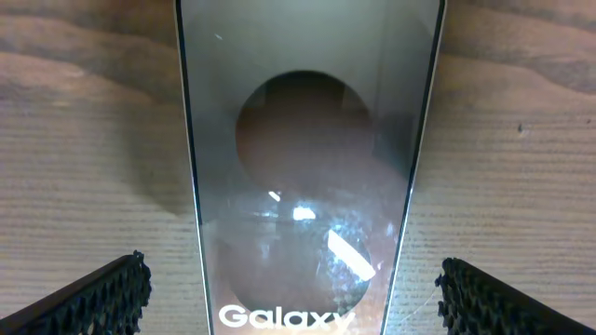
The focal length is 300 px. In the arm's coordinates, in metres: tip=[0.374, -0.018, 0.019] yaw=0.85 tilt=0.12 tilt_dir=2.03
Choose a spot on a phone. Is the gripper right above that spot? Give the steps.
Phone: pixel (307, 167)
Where the gripper would land: (295, 239)
Gap right in the picture ≈ 0.004 m
Gap up in the picture ≈ 0.029 m
Picture right, in the arm's axes = (cos(yaw), sin(yaw)) = (cos(0.85), sin(0.85)) = (0.660, 0.751)
Picture up, in the arm's axes = (-sin(yaw), cos(yaw)) = (-0.751, 0.660)
Move = gap right × picture right + gap up × picture up = 0.004 × (0.660, 0.751) + 0.029 × (-0.751, 0.660) = (-0.019, 0.022) m
Target = tip + move = (0.374, -0.018) + (-0.019, 0.022) = (0.355, 0.004) m
Distance to move = √((-0.019)² + 0.022²) = 0.029 m
Lined up (within 0.02 m)? 0.029 ≥ 0.02, so no
